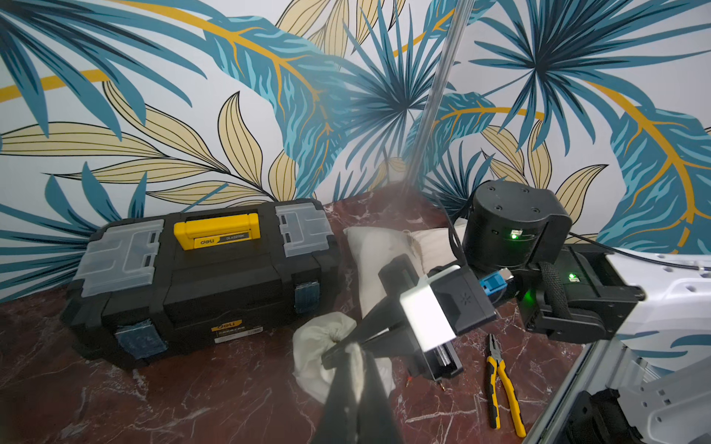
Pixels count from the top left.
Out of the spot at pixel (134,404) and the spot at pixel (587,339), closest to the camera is the spot at pixel (587,339).
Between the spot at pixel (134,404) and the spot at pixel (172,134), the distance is 17.7in.
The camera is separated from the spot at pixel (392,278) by 8.7in.
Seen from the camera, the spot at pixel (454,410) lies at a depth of 18.7in.
